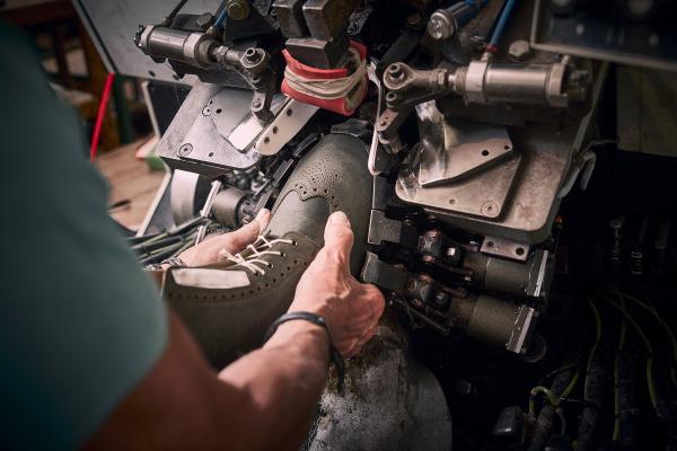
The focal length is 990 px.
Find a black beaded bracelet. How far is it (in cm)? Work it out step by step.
Position in the image: (317, 323)
Edges: (284, 314), (344, 368)
Apparent span = √((344 − 284)² + (368 − 314)²) = 81 px
Physical span ≈ 8.4 cm
Depth = focal length × physical span ÷ apparent span = 990 × 8.4 ÷ 81 = 102.7 cm
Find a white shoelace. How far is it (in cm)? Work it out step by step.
Position in the image: (256, 254)
Edges: (225, 258), (295, 241)
Apparent span = √((295 − 225)² + (258 − 241)²) = 72 px
Physical span ≈ 8.3 cm
Depth = focal length × physical span ÷ apparent span = 990 × 8.3 ÷ 72 = 114.1 cm
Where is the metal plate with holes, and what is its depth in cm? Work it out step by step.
Position in the image: (460, 166)
Edges: (419, 152), (512, 183)
Apparent span = √((512 − 419)² + (183 − 152)²) = 98 px
Physical span ≈ 11.0 cm
Depth = focal length × physical span ÷ apparent span = 990 × 11.0 ÷ 98 = 111.1 cm
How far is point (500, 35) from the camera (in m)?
1.07
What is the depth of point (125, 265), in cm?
80.0
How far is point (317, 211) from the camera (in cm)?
118.9
